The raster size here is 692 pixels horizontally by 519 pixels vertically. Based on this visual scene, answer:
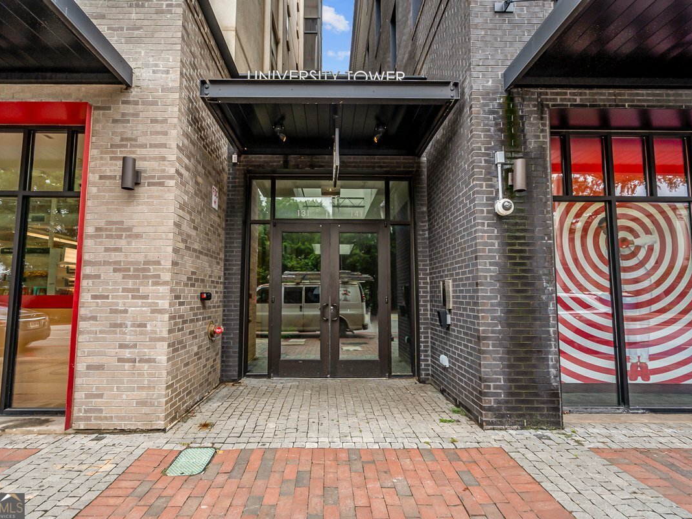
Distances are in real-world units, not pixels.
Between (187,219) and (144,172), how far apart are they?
2.17 ft

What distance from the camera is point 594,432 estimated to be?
3614 millimetres

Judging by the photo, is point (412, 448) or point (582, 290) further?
point (582, 290)

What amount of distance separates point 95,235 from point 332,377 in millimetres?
3689

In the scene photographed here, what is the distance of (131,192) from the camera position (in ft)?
12.0

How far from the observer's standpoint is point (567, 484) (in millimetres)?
2674

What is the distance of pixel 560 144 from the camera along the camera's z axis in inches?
177

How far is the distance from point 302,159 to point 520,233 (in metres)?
3.40

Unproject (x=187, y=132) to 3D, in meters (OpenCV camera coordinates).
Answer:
(-1.85, -1.48, 4.01)

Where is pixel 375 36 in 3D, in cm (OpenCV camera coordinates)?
(96, -733, 1157)

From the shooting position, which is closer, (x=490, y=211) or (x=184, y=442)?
(x=184, y=442)

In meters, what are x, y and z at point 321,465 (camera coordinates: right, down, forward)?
(-0.21, 1.69, 2.88)

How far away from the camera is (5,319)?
393 centimetres

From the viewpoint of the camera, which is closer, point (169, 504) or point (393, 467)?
point (169, 504)

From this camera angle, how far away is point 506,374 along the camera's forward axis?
12.2ft

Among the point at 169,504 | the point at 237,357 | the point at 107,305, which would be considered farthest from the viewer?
the point at 237,357

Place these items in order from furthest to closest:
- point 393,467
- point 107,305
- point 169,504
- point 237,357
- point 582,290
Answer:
point 237,357
point 582,290
point 107,305
point 393,467
point 169,504

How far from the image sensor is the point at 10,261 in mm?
3973

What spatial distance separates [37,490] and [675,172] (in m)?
7.25

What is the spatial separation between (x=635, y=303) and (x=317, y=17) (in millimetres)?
24295

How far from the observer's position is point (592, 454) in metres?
3.15

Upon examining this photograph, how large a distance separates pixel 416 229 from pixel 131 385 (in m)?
4.33

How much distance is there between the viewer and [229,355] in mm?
5308
